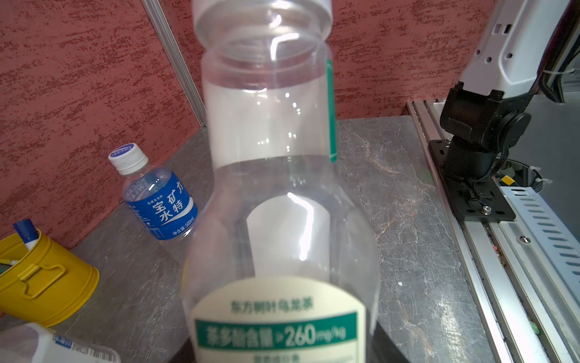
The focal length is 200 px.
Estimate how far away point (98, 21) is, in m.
0.500
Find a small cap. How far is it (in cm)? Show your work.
Pixel: (127, 158)
Edges: (119, 147), (137, 170)
Span in pixels = sqrt((137 - 119)^2 + (170 - 147)^2) = 29 px
Real span: about 3.1 cm
Depth = focal length * real span / span in pixels = 200 * 3.1 / 29 = 21.4 cm
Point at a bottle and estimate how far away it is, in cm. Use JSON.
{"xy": [158, 198], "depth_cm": 24.2}
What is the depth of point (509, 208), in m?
0.304
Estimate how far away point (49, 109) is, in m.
0.422
